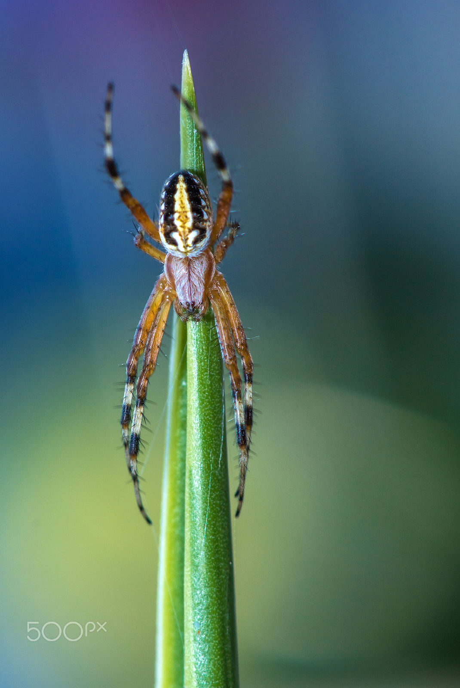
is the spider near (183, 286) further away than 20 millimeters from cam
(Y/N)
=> Y
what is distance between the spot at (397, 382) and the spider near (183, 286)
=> 23 millimeters
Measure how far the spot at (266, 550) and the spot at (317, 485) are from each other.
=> 6 millimeters
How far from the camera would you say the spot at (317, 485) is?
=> 45 millimeters
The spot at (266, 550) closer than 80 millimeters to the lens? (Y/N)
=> Y
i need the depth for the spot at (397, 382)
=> 47 millimeters
